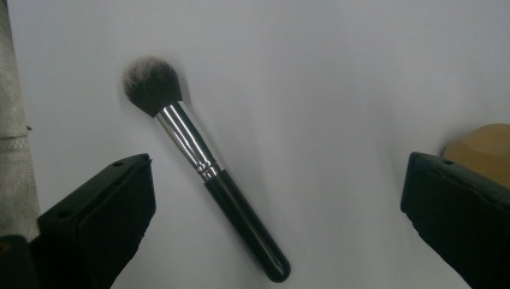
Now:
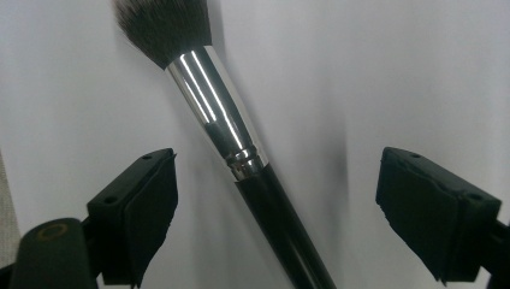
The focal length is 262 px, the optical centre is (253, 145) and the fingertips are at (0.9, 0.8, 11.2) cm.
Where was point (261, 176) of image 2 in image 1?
[220, 177]
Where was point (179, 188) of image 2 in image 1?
[157, 194]
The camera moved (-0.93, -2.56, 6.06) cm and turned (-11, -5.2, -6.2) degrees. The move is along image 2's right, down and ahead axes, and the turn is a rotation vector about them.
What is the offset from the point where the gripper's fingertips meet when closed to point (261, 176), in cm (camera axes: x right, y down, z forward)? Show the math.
Same point in image 1: (220, 177)
Lens distortion: small
Without the rotation = (220, 177) rotated by (11, 5.2, 6.2) degrees = (244, 124)
Parallax in y = 124 - 176 = -52 px
Pixels from centre = 124 - 145 = -21 px
Depth = (focal length * move down - pixels from centre * move ahead) / parallax = (262 * (-2.56) - (-21) * 6.06) / (-52) = (-670.72 - (-127.26)) / (-52) = -543.46 / (-52) = 10.5 cm
Right of the camera = (x - centre x) * depth / focal length = (261 - 253) * 10.5 / 262 = 0.3 cm
Down from the camera = (y - centre y) * depth / focal length = (176 - 145) * 10.5 / 262 = 1.2 cm
From the fingertips = (right, down, depth) - fingertips = (0.3, 1.2, 10.5) - (0.9, 0.8, 11.2) = (-0.6, 0.4, -0.7) cm
Between the fingers? yes
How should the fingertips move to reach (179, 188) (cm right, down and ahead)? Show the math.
Same point in image 1: (157, 194)
Lens distortion: small
Without the rotation = (157, 194) rotated by (11, 5.2, 6.2) degrees = (182, 134)
Parallax in y = 134 - 188 = -54 px
Pixels from centre = 134 - 145 = -11 px
Depth = (focal length * move down - pixels from centre * move ahead) / parallax = (262 * (-2.56) - (-11) * 6.06) / (-54) = (-670.72 - (-66.66)) / (-54) = -604.06 / (-54) = 11.2 cm
Right of the camera = (x - centre x) * depth / focal length = (179 - 253) * 11.2 / 262 = -3.2 cm
Down from the camera = (y - centre y) * depth / focal length = (188 - 145) * 11.2 / 262 = 1.8 cm
From the fingertips = (right, down, depth) - fingertips = (-3.2, 1.8, 11.2) - (0.9, 0.8, 11.2) = (-4.1, 1.0, 0.0) cm
Between the fingers? maybe
